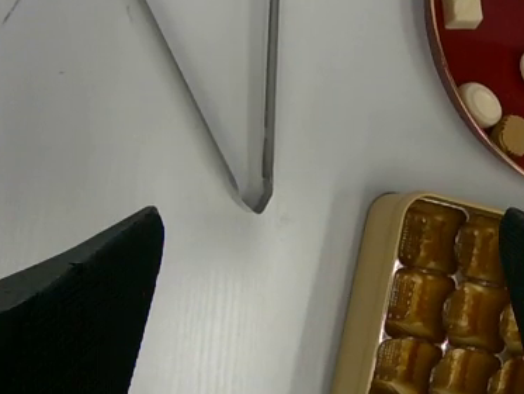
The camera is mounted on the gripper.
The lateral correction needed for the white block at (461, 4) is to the right.
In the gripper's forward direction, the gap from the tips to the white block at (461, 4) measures 262 mm.
